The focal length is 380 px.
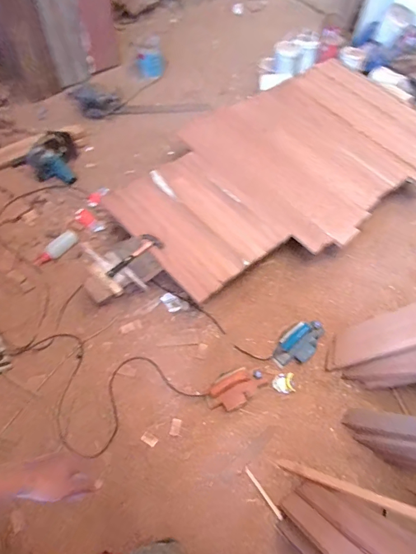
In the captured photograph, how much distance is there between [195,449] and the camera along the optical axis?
4.800 feet

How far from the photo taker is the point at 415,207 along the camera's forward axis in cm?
250.6

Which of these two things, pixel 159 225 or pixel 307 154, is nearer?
pixel 159 225

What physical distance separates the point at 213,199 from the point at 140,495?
4.823 ft

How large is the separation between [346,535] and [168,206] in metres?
1.63

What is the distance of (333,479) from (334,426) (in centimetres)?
21.3

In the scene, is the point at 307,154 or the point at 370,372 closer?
the point at 370,372

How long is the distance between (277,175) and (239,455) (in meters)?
1.56

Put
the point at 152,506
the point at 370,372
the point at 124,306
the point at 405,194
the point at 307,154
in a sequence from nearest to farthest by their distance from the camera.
1. the point at 152,506
2. the point at 370,372
3. the point at 124,306
4. the point at 405,194
5. the point at 307,154

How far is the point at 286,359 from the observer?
1.66 meters

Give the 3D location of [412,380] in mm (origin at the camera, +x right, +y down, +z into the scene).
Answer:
(847, 430, 1513)

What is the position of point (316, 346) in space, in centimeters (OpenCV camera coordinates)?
(49.7, 32.0, 170.7)

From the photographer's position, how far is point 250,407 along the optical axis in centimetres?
155.8

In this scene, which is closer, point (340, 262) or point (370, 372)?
point (370, 372)

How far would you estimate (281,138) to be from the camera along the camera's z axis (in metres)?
2.49

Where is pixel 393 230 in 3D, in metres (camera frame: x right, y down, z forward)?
(1.011, -0.255, 2.050)

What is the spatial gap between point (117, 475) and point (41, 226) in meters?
1.45

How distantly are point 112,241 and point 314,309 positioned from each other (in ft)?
3.84

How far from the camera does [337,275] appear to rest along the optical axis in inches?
76.82

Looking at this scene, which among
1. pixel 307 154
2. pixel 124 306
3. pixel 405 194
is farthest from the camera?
pixel 307 154

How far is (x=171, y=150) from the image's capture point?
244.1cm

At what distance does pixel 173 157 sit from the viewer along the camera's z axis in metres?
2.45

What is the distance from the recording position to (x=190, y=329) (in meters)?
1.80
